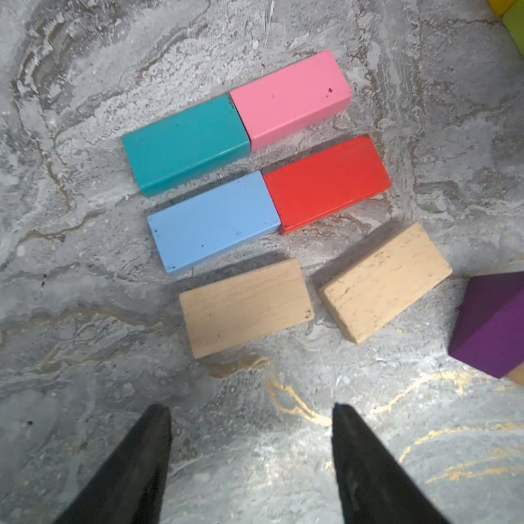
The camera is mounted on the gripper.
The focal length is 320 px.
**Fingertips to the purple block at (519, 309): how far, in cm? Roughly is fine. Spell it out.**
Thirteen centimetres

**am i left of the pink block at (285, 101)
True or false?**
True

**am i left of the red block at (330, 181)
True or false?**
True

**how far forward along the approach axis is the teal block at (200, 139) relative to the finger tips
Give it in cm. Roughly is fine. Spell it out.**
Ten centimetres

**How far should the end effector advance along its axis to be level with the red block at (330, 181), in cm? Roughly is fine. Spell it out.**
Nine centimetres

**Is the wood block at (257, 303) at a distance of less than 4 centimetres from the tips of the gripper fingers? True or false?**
False

